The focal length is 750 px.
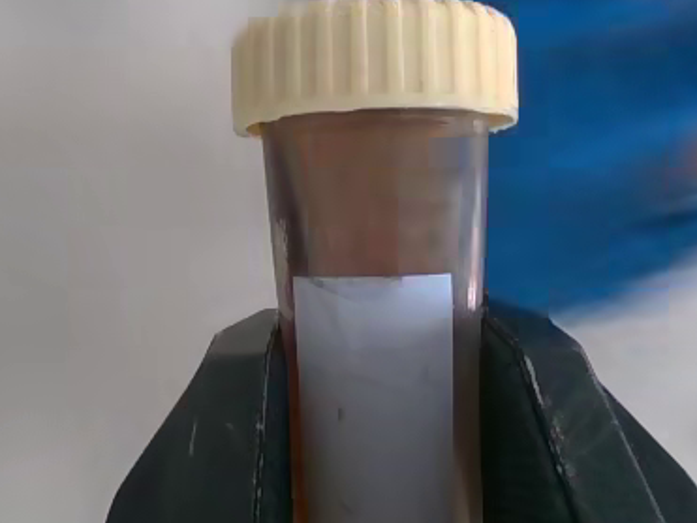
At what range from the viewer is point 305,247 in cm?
8.0

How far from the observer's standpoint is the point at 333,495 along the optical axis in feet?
0.269

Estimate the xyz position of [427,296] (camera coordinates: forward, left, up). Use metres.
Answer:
(0.079, -0.008, -0.004)

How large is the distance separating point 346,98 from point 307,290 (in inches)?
0.83

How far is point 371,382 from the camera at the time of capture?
3.10 inches

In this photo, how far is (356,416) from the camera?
0.079 meters

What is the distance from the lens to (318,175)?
0.254ft

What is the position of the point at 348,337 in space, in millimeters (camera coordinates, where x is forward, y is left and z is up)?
(79, 0, -8)

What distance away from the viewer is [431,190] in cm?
7.8

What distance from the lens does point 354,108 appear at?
2.89 inches

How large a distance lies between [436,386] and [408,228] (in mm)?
17

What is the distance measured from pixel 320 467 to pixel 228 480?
0.020 m

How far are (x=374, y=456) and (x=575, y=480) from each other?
0.023m

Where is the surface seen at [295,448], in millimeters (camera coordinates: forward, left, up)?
(84, 6, -21)

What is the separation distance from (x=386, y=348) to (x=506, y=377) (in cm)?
1.3

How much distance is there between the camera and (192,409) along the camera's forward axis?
7.2 centimetres

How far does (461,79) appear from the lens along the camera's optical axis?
0.249ft
